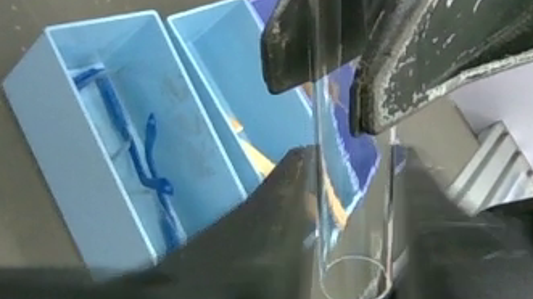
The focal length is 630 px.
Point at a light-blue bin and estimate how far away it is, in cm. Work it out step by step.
Pixel: (110, 211)
Endpoints: (44, 173), (198, 98)
Apparent size = √((198 - 44)² + (173 - 98)²) = 171 px
Real size ≈ 9.6 cm
Depth = focal length · real size / apparent size = 630 · 9.6 / 171 = 35.4 cm
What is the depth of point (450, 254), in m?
0.084
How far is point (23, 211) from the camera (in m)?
0.352
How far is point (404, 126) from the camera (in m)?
0.659
